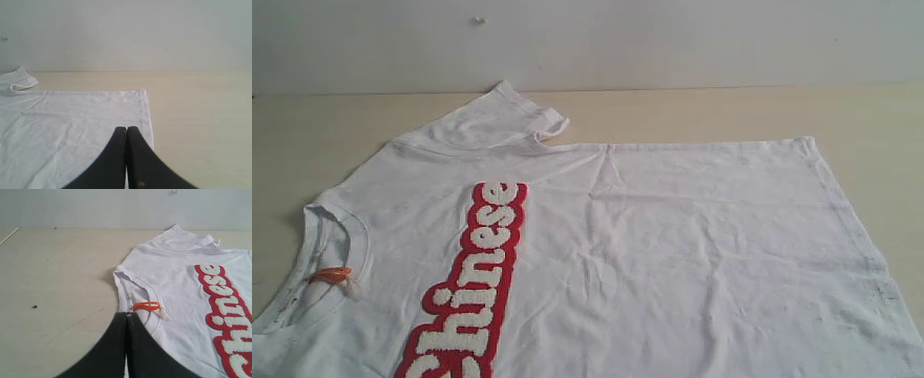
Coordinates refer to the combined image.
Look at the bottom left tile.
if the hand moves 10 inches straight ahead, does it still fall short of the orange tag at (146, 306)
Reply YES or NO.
NO

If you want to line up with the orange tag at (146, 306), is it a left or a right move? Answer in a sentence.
Relative to the end effector, the orange tag at (146, 306) falls on the right.

